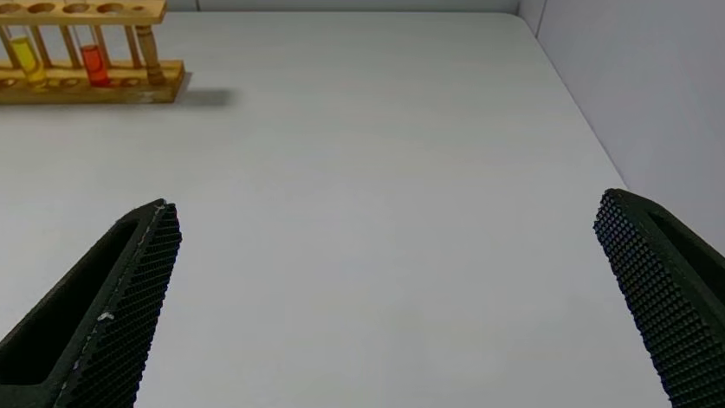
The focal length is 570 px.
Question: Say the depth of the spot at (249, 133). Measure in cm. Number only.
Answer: 52.6

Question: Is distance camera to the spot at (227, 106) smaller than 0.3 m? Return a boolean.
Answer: False

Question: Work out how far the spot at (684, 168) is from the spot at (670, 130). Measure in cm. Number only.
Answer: 3.7

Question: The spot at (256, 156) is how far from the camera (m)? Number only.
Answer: 0.497

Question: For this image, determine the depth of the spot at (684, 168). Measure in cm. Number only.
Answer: 43.6

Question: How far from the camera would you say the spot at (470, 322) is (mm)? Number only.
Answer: 358

